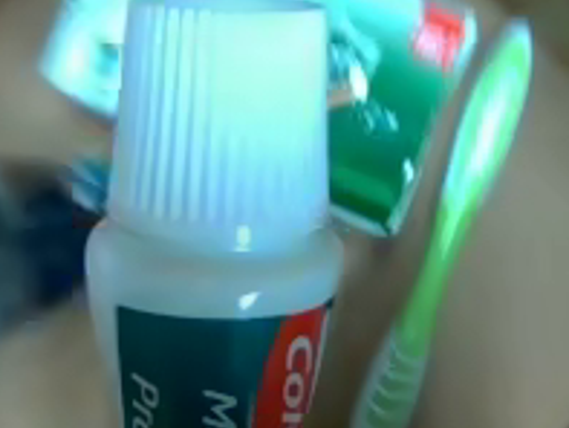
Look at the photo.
camera depth of the green toothbrush at <431, 296> ... 24 cm
the green packet at <385, 131> range from camera ... 22 cm
the toothpaste tube at <206, 328> range from camera ... 7 cm
